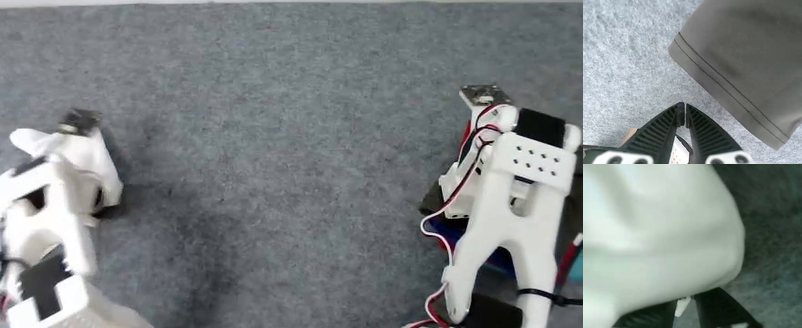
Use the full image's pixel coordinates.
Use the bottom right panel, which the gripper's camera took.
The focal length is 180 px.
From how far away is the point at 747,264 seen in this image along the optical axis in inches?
4.95

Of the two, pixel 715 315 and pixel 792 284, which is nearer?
pixel 715 315

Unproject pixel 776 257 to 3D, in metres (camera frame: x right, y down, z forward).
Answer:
(0.059, 0.008, 0.122)

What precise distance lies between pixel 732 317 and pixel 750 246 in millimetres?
54

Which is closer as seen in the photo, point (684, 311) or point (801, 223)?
point (801, 223)

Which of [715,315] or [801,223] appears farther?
[801,223]

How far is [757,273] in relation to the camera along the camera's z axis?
0.127 m

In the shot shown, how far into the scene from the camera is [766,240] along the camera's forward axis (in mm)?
119

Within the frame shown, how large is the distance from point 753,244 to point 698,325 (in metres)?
0.080

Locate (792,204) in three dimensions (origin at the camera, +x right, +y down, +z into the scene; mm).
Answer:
(63, -26, 111)

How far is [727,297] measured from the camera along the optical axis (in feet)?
0.331

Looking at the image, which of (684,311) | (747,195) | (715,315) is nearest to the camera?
(715,315)

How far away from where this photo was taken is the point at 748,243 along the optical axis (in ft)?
0.397

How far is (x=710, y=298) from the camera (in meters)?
0.102

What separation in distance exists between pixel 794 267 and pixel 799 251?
0.46 inches

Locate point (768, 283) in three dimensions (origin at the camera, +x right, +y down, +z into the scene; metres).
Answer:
(0.056, 0.027, 0.128)

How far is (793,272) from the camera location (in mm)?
124

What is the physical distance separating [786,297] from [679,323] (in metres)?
0.086

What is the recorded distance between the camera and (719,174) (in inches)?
4.26

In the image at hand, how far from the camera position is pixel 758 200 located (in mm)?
112

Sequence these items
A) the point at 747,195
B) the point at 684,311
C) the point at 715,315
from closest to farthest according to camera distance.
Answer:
1. the point at 715,315
2. the point at 747,195
3. the point at 684,311

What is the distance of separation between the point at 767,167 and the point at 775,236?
4.4cm
